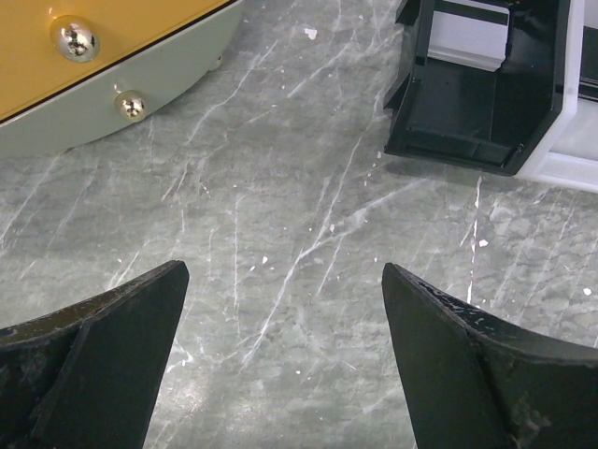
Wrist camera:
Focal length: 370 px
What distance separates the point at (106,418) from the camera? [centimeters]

roughly 8.8 cm

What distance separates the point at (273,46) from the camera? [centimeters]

roughly 34.9 cm

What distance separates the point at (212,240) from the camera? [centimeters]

roughly 32.6 cm

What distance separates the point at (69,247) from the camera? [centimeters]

roughly 31.6 cm

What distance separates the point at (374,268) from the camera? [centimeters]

roughly 33.4 cm

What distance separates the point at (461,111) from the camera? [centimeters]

roughly 35.0 cm

